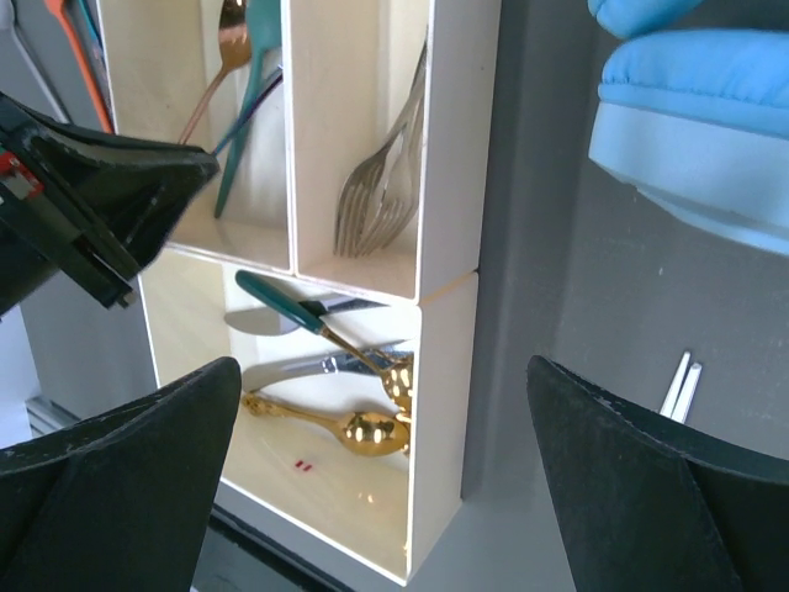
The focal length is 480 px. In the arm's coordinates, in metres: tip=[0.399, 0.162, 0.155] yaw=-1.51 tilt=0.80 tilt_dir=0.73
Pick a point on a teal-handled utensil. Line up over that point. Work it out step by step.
Teal-handled utensil: at (264, 19)
Going straight down, the gripper lands at: (522, 280)
Offset right in the image ≈ -0.157 m
Offset up in the image ≈ 0.142 m
Image right, in the arm's axes = (cos(yaw), sin(yaw)) = (cos(-1.51), sin(-1.51)) = (0.061, -0.998)
Image up, in the arm's axes = (-sin(yaw), cos(yaw)) = (0.998, 0.061)
Move = offset right × image right + offset up × image up = -0.157 × (0.061, -0.998) + 0.142 × (0.998, 0.061) = (0.132, 0.165) m
Target = tip + move = (0.399, 0.162) + (0.132, 0.165) = (0.531, 0.327) m
Length of the move = √(0.132² + 0.165²) = 0.211 m
Already lined up (within 0.02 m)? 0.211 ≥ 0.02, so no
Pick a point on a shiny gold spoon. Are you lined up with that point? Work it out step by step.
Shiny gold spoon: at (234, 36)
Going straight down, the gripper lands at: (522, 280)
Offset right in the image ≈ -0.191 m
Offset up in the image ≈ 0.139 m
Image right, in the arm's axes = (cos(yaw), sin(yaw)) = (cos(-1.51), sin(-1.51)) = (0.061, -0.998)
Image up, in the arm's axes = (-sin(yaw), cos(yaw)) = (0.998, 0.061)
Move = offset right × image right + offset up × image up = -0.191 × (0.061, -0.998) + 0.139 × (0.998, 0.061) = (0.127, 0.199) m
Target = tip + move = (0.399, 0.162) + (0.127, 0.199) = (0.526, 0.361) m
Length of the move = √(0.127² + 0.199²) = 0.236 m
Lined up (within 0.02 m)? 0.236 ≥ 0.02, so no
